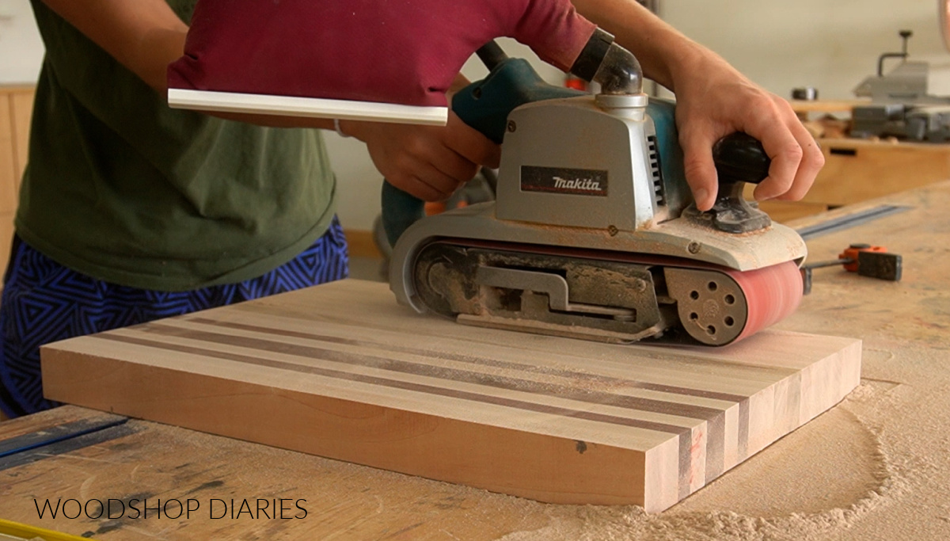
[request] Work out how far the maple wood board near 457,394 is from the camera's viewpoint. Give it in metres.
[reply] about 1.16 m
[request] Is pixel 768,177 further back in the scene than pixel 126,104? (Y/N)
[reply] N
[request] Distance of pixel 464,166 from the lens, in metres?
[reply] about 1.40 m
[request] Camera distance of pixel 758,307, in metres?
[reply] about 1.27 m
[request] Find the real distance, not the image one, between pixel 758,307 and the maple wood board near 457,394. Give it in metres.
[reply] about 0.27 m
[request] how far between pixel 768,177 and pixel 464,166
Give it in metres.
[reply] about 0.27 m
